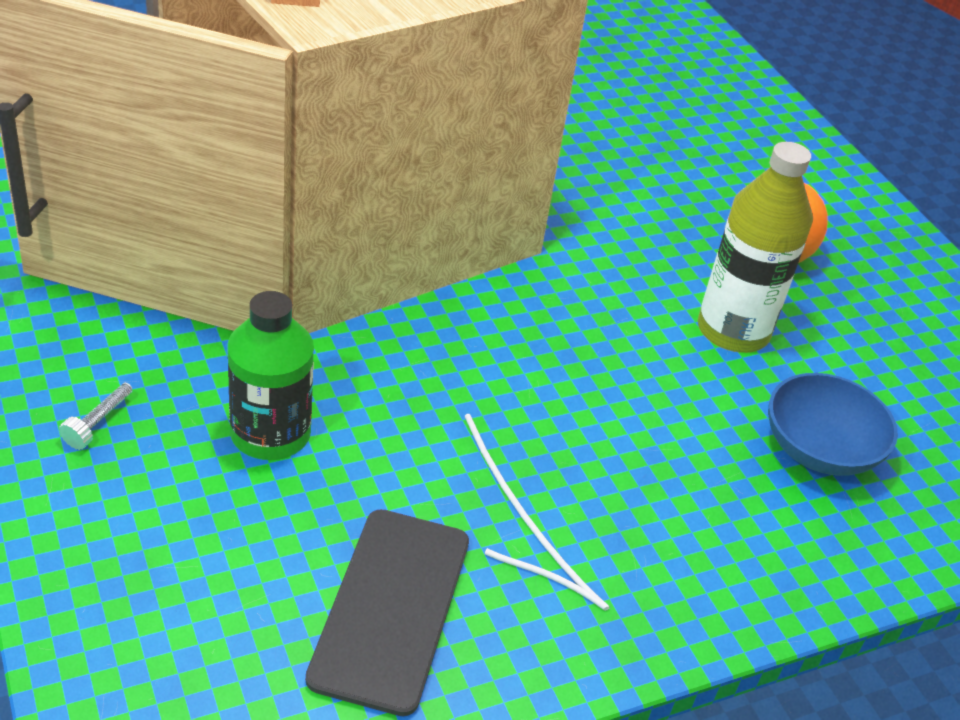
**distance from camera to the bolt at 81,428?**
Relative to the camera, the bolt at 81,428 sits at a depth of 958 millimeters.

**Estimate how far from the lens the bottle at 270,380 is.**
From where the picture was taken, the bottle at 270,380 is about 926 millimeters away.

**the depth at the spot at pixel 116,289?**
The spot at pixel 116,289 has a depth from the camera of 1084 millimeters.

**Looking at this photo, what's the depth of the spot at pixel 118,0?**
From the look of it, the spot at pixel 118,0 is 2952 millimeters from the camera.

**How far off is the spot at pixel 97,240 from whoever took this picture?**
The spot at pixel 97,240 has a depth from the camera of 1053 millimeters.

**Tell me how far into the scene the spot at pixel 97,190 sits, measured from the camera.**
Seen from the camera, the spot at pixel 97,190 lies at a depth of 1017 millimeters.

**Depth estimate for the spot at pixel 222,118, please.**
The photo places the spot at pixel 222,118 at a depth of 939 millimeters.

